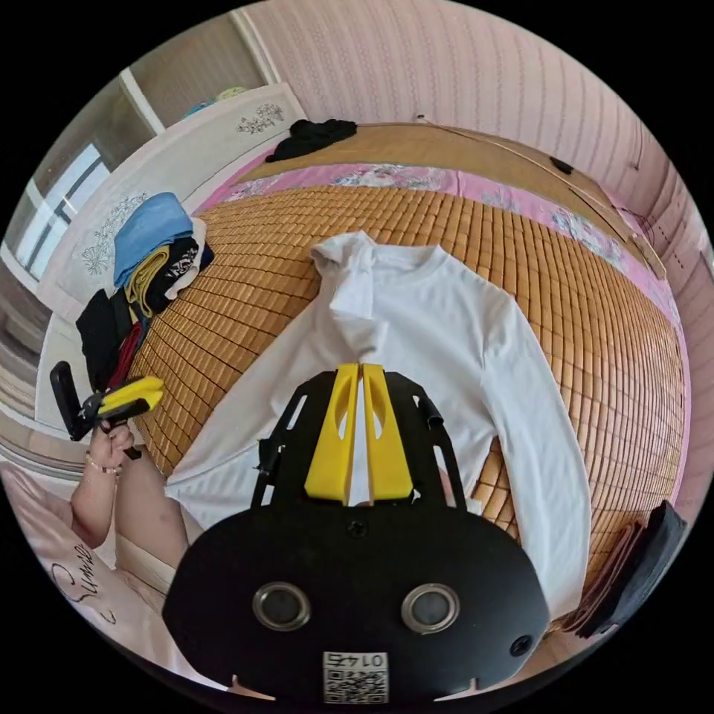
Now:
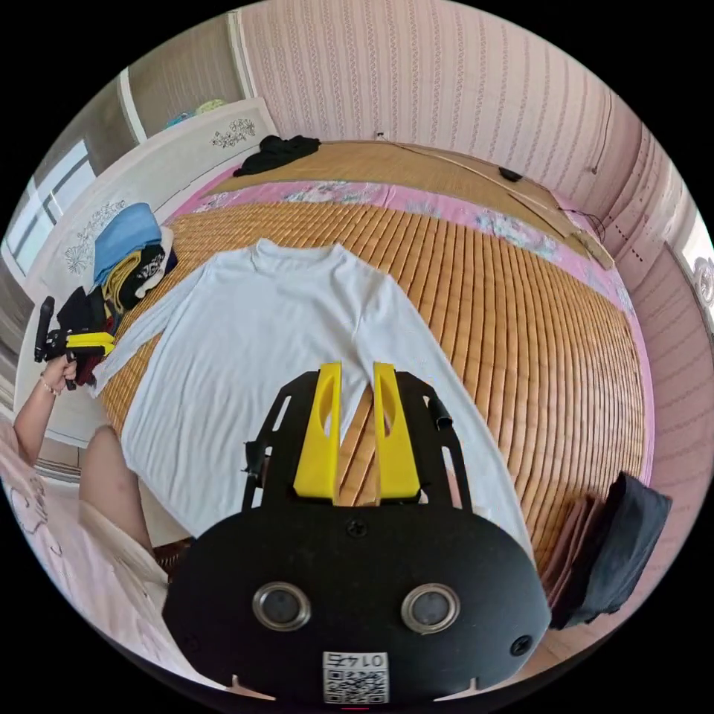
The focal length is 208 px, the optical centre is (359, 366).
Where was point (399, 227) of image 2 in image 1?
[485, 223]
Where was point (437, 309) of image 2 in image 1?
[545, 331]
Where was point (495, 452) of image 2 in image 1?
[586, 489]
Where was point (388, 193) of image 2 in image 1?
[458, 180]
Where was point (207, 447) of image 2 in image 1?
hidden
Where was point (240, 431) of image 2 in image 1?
hidden
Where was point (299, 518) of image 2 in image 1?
on the gripper
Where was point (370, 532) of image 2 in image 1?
on the gripper
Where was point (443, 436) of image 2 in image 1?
on the gripper
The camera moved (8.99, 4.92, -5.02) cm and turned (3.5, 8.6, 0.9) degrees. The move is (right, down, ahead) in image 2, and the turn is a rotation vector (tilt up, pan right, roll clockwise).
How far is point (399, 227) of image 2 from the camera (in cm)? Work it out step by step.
In image 1: (485, 223)
Lens distortion: too large to triangulate
Depth ≈ 37.4 cm
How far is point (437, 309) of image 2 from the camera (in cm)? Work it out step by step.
In image 1: (545, 331)
Lens distortion: too large to triangulate
Depth ≈ 29.1 cm
